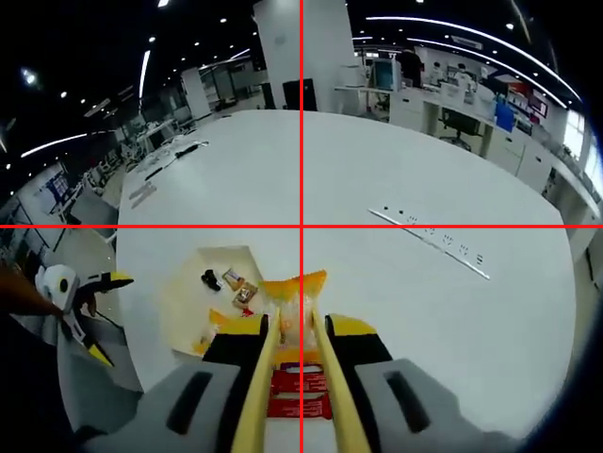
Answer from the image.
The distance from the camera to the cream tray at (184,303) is 0.296 meters.
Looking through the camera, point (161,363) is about 0.217 meters away.
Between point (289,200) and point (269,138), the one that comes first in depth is point (289,200).
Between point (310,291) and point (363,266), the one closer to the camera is point (310,291).
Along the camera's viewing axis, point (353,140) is 0.667 meters out.
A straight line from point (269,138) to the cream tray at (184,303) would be 0.736 meters long.
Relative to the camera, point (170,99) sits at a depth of 4.120 meters.
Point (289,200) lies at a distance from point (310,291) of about 0.345 meters.
